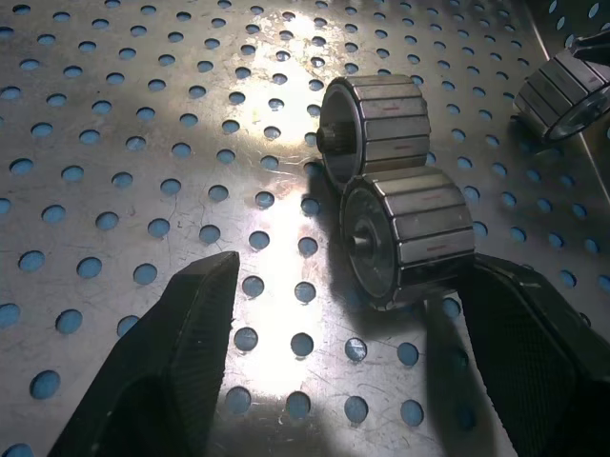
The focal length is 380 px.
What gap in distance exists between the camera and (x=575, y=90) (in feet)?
0.458

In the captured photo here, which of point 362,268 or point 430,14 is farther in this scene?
point 430,14

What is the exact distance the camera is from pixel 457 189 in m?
0.102

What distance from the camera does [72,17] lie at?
6.09 inches

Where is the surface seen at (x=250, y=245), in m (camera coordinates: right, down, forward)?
(-0.018, 0.005, 0.118)

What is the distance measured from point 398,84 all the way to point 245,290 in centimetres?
8.1

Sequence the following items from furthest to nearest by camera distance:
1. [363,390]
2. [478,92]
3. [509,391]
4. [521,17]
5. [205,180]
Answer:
1. [521,17]
2. [478,92]
3. [205,180]
4. [363,390]
5. [509,391]

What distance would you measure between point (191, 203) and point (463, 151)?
0.110 meters

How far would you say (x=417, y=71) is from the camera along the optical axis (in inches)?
6.92

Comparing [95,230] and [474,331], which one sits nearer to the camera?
[474,331]

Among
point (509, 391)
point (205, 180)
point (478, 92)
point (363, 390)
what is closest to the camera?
point (509, 391)

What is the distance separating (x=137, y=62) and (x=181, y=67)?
0.017 metres

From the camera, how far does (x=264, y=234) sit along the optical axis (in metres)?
0.121

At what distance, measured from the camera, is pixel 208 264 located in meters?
0.099

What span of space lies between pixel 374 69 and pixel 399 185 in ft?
0.305

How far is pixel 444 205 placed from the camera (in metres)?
0.098

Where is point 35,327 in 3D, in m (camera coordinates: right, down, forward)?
(-0.070, 0.025, 0.095)

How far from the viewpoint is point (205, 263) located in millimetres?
100

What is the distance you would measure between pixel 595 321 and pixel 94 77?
0.654 ft

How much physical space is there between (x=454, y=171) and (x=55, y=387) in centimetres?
14.7

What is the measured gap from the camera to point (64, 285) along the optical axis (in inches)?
4.00

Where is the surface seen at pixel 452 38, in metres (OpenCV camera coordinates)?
(0.076, -0.101, 0.193)

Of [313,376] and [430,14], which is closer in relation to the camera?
[313,376]
